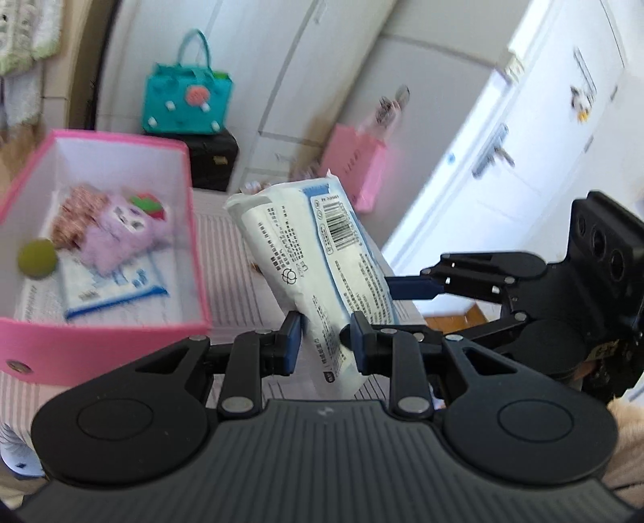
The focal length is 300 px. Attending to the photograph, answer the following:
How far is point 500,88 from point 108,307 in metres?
1.09

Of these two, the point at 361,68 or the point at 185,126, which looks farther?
the point at 361,68

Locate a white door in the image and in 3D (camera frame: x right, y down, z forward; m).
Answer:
(523,169), at (0.838, -0.331, 1.039)

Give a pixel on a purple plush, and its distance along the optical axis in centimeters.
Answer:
(120, 233), 27.5 centimeters

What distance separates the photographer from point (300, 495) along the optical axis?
3.5 cm

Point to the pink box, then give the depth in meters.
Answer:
[188,225], 0.267 meters

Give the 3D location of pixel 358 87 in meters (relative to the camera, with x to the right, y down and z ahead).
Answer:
(0.158, -0.748, 1.256)

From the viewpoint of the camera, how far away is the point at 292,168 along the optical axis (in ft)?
4.79

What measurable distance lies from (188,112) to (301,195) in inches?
35.46

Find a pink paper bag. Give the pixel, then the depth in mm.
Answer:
(358, 169), 1108 mm

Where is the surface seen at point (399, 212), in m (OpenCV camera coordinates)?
(0.263, -0.126, 1.034)

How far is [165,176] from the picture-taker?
37.1 centimetres

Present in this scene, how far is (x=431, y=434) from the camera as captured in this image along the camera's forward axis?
0.05 meters

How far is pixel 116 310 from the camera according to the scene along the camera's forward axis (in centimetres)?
25.5

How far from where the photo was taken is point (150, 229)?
0.999 ft

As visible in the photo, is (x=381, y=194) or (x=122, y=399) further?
(x=381, y=194)

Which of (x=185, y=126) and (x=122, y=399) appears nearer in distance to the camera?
(x=122, y=399)

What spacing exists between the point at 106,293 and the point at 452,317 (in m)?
1.84

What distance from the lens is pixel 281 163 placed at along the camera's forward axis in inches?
55.35

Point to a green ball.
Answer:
[37,258]

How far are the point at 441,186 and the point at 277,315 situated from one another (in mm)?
803

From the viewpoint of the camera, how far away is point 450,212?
1.06m
